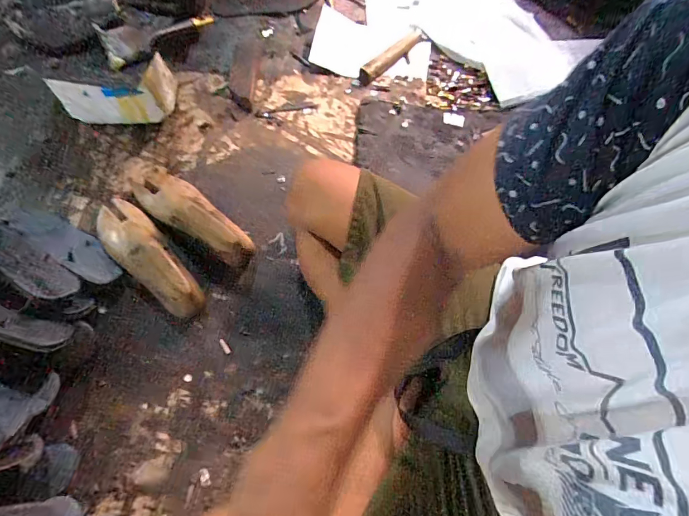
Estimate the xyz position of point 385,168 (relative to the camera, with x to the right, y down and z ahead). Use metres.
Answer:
(0.073, -0.161, 0.717)

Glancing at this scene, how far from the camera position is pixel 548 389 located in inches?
10.33

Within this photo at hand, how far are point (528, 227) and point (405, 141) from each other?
1.737 ft

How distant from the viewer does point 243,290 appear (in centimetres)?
66.9

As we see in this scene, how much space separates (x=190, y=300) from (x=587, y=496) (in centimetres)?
52.7

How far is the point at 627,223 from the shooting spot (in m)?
0.194

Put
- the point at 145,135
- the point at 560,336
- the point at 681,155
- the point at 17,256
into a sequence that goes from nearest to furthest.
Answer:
the point at 681,155 < the point at 560,336 < the point at 17,256 < the point at 145,135

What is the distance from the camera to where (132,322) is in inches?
24.55

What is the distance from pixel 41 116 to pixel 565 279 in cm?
89.7

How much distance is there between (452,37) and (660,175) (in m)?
0.786

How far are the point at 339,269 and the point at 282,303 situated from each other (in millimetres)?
175

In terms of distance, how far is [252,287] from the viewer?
2.199 ft

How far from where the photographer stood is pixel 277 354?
2.089 feet

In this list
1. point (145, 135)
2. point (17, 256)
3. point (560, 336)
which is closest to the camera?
point (560, 336)

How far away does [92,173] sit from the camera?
0.729 m

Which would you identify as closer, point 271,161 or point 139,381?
point 139,381

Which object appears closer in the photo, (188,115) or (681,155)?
(681,155)

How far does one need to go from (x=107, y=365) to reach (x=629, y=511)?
0.641 metres

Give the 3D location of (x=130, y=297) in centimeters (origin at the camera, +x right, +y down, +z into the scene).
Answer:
(-34.5, 6.4, 63.8)

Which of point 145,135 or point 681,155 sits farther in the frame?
point 145,135

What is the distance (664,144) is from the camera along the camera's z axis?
0.592 ft

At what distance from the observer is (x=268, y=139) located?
2.459 feet

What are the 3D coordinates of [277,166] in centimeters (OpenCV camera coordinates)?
(-12.3, -16.7, 72.4)
